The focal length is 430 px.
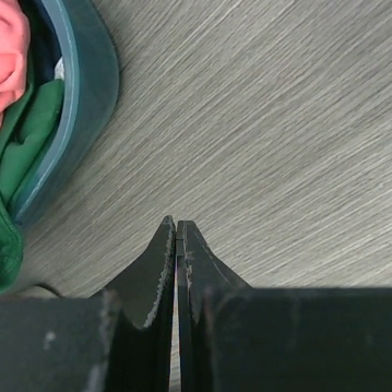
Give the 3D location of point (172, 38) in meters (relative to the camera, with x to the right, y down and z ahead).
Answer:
(-0.016, -0.107, 0.287)

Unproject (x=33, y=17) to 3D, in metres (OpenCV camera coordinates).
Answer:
(-0.107, -0.117, 0.274)

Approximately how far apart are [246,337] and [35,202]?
282 mm

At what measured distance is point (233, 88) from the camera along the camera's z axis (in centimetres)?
27.0

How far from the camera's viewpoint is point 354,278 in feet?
0.827

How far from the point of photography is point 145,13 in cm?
29.4

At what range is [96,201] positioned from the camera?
0.356 m

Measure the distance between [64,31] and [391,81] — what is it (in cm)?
17.7

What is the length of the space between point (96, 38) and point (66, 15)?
0.042 metres

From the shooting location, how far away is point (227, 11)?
261mm

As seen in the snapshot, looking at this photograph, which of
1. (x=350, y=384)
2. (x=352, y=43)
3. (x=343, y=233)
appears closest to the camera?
(x=350, y=384)

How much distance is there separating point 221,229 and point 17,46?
0.173 m

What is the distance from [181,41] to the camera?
28.3 cm

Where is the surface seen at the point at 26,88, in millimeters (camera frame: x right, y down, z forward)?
(-111, -70, 274)

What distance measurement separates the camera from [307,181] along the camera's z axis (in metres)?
0.256

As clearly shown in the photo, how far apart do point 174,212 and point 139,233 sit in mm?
41

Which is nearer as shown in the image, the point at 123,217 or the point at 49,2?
the point at 49,2

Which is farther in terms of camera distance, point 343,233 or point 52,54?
point 52,54

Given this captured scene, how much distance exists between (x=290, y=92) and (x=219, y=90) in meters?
0.048

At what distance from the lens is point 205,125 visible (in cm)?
28.5

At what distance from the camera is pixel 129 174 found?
0.331 m

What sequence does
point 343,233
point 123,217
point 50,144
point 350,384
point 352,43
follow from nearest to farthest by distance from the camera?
point 350,384
point 352,43
point 343,233
point 50,144
point 123,217

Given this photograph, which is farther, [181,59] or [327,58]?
[181,59]
